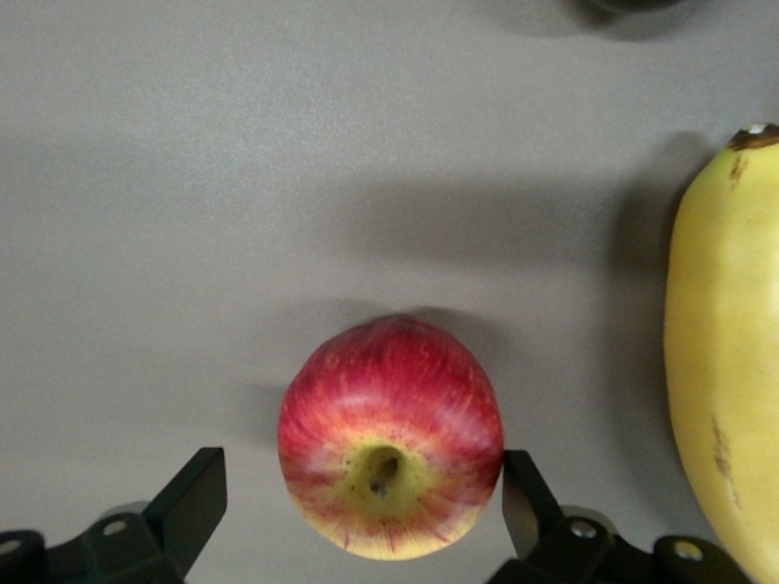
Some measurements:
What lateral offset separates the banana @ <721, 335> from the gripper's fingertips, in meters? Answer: right: 0.11 meters
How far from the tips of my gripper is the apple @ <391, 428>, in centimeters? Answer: about 4 centimeters
